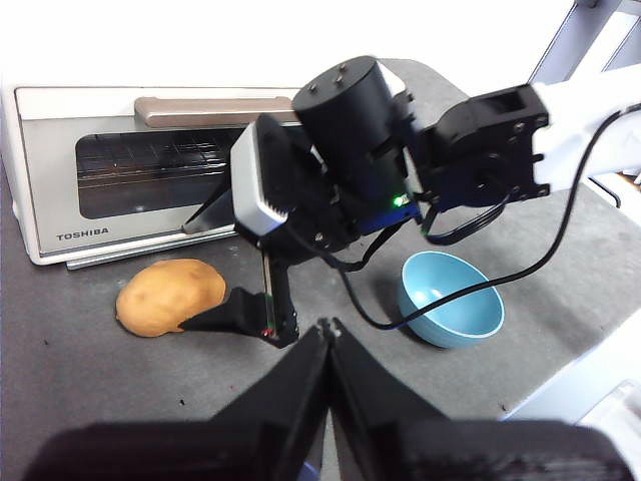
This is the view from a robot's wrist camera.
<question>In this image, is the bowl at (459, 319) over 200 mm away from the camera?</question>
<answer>yes</answer>
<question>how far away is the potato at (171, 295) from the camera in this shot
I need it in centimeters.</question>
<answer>about 39.1 cm</answer>
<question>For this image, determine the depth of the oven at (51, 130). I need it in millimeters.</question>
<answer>about 325 mm</answer>
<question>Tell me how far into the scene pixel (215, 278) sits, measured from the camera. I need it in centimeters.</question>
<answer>about 42.2 cm</answer>
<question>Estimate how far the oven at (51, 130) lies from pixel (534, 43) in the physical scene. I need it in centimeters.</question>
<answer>about 162.6 cm</answer>
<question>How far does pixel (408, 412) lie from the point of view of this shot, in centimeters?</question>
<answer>about 8.0 cm</answer>
